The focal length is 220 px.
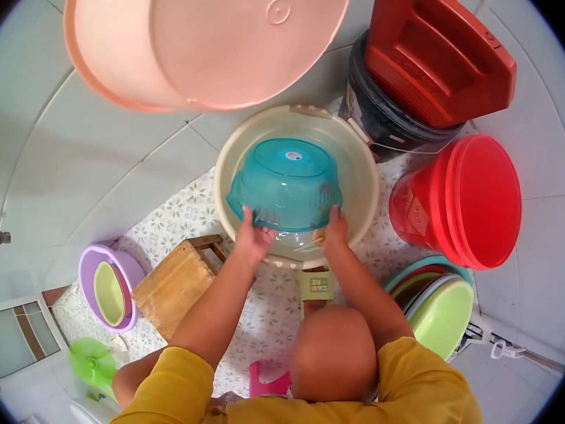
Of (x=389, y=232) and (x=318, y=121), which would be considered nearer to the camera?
(x=318, y=121)

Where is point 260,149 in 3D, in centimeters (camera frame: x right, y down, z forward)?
(-5.2, -14.8, 50.1)

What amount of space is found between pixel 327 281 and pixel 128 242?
0.791 metres

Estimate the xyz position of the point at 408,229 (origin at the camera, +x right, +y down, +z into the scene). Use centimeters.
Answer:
(37.5, 5.2, 56.7)

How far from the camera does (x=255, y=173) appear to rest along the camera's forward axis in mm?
495

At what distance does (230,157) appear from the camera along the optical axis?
0.551 m

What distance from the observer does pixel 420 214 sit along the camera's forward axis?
473 millimetres

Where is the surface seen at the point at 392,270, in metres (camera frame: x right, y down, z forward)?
(0.388, 0.204, 0.675)

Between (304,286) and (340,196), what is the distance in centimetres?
28.9

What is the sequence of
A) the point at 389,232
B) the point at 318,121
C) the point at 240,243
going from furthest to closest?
the point at 389,232, the point at 318,121, the point at 240,243

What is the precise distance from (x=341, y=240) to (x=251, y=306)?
1.469 ft

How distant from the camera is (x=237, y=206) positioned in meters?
0.516

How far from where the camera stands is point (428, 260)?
512 millimetres

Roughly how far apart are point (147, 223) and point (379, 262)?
0.880m

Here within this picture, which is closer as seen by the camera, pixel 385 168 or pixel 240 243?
pixel 240 243

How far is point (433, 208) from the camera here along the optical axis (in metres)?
0.393

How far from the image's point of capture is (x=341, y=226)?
1.546 feet

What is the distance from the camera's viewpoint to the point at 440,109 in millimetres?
257

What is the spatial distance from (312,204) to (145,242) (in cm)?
66.3

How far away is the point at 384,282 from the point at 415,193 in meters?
0.344

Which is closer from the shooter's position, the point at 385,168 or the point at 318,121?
the point at 318,121

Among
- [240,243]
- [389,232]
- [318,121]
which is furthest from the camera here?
[389,232]

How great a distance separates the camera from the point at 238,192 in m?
0.526
